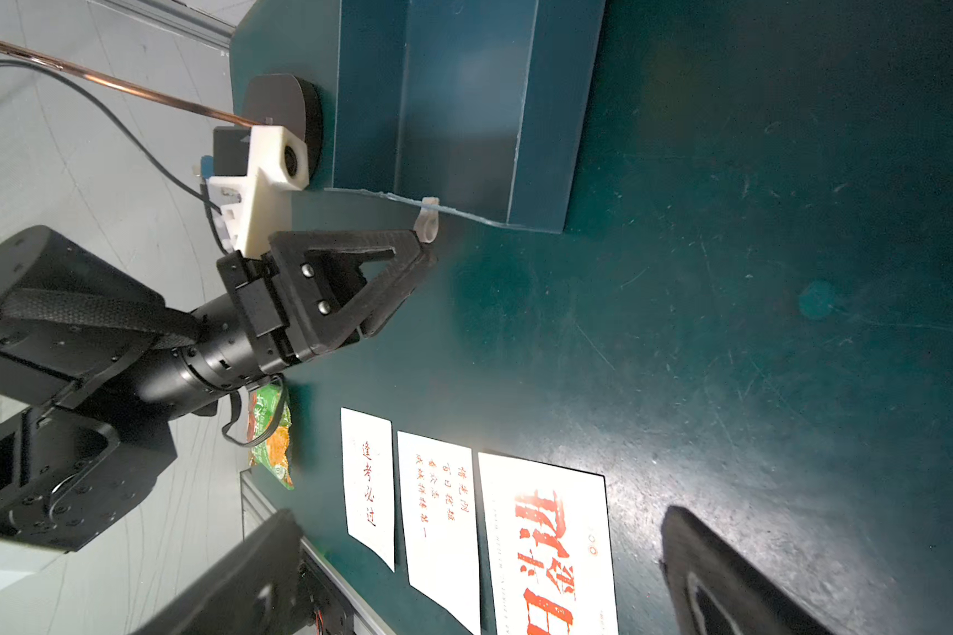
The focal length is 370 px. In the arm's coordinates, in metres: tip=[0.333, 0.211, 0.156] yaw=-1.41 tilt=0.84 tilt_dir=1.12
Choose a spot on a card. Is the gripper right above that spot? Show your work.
Card: at (437, 480)
Going straight down, the gripper lands at: (654, 419)
Offset right in the picture: about -0.176 m
Offset up in the picture: about -0.083 m
Picture right, in the arm's axes = (cos(yaw), sin(yaw)) = (cos(-1.41), sin(-1.41)) = (0.160, -0.987)
Picture up, in the arm's axes = (-sin(yaw), cos(yaw)) = (0.987, 0.160)
Move = offset right * picture right + offset up * picture up = -0.176 * (0.160, -0.987) + (-0.083) * (0.987, 0.160) = (-0.110, 0.160) m
Target = tip + move = (0.333, 0.211) + (-0.110, 0.160) = (0.223, 0.371) m
Distance to move = sqrt((-0.110)^2 + 0.160^2) = 0.194 m
Lined up (within 0.02 m)? 0.194 >= 0.02, so no
